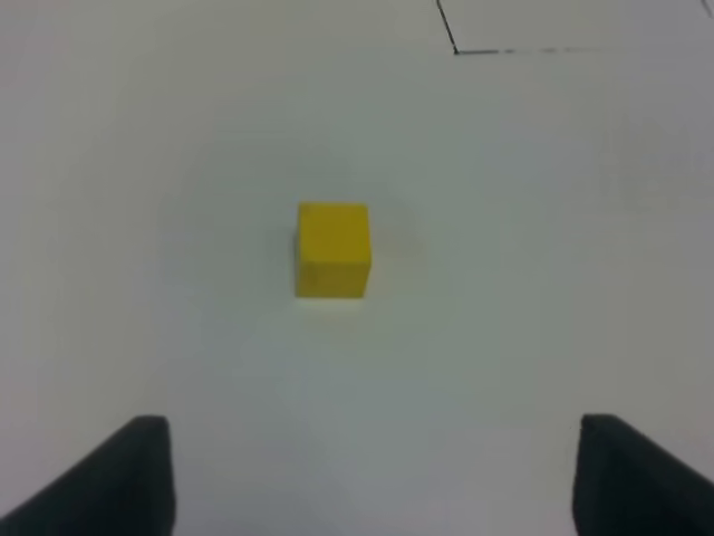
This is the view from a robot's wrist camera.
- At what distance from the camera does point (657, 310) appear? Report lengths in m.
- Approx. 0.42 metres.
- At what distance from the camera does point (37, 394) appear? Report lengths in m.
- Approx. 0.35 metres.
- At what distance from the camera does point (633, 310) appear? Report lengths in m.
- Approx. 0.42 metres.
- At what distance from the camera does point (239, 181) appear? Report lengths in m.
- Approx. 0.44 metres.
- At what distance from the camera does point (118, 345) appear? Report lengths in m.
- Approx. 0.37 metres.
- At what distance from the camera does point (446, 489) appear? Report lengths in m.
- Approx. 0.34 metres.
